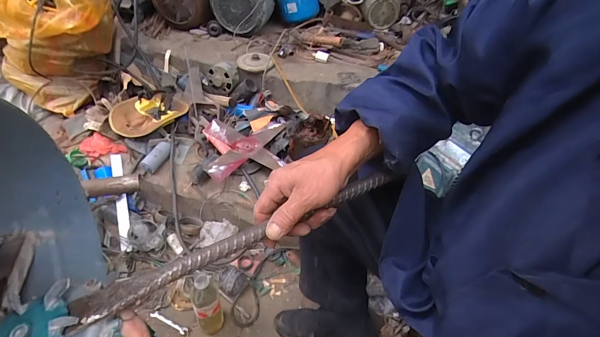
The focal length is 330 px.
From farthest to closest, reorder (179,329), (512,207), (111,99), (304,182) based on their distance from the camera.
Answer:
(111,99) > (179,329) > (304,182) > (512,207)

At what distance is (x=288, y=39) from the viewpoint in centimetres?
142.1

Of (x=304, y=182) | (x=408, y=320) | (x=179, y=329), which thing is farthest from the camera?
(x=179, y=329)

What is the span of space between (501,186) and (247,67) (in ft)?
3.89

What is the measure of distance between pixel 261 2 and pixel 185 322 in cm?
127.3

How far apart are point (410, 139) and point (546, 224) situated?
19.9cm

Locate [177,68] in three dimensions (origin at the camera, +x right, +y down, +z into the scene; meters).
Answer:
(-0.533, -0.435, 1.433)

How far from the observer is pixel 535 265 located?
0.742 ft

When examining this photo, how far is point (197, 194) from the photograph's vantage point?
1.05 m

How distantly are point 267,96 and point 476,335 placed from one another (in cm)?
119.3

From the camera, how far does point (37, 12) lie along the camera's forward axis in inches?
41.22

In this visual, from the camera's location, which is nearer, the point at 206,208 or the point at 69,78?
the point at 206,208

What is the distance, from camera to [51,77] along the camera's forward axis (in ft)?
4.09

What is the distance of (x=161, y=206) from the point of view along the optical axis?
1.13m

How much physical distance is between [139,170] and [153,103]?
0.909 feet

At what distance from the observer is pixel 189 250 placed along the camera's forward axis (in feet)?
3.36

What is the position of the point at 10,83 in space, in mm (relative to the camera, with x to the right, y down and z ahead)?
(-1111, -325, 1266)

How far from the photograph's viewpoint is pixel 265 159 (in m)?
1.03

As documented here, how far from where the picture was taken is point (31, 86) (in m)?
1.21

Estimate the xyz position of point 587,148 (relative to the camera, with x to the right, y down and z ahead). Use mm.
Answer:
(177, -12, 204)

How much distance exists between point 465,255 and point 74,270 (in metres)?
0.50

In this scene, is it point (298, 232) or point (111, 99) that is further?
point (111, 99)

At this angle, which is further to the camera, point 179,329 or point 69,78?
point 69,78
